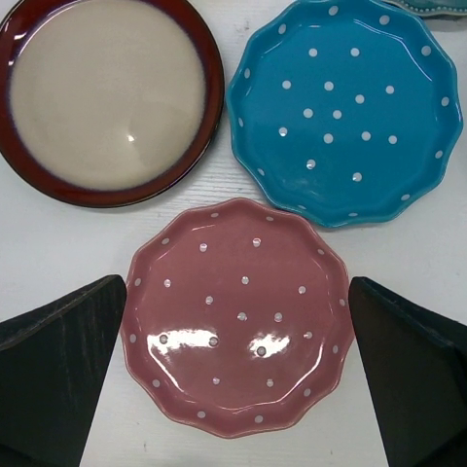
- For someone standing behind the camera and looking the same way, is the maroon-rimmed cream plate near (28, 14) to their left or right?
A) left
B) right
- A)
- If the image were rotated 180 degrees, which side would the blue white-dotted plate near (346, 117) be on, left or right?
A) right
B) left
- B)
